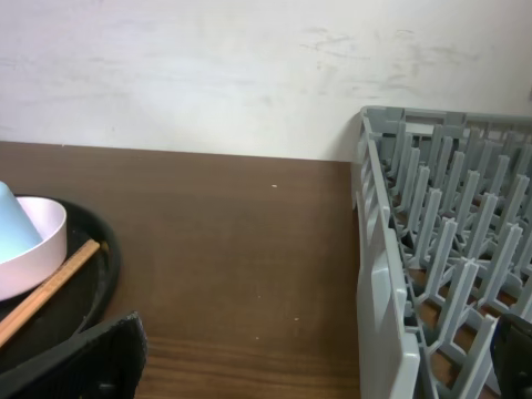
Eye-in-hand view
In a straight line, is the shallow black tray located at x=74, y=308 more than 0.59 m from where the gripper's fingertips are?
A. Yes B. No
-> B.
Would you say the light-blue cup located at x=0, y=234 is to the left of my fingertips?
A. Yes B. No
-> A.
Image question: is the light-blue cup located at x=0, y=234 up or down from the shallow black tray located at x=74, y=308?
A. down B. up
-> B.
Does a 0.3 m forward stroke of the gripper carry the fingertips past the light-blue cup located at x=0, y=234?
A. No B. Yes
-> B.
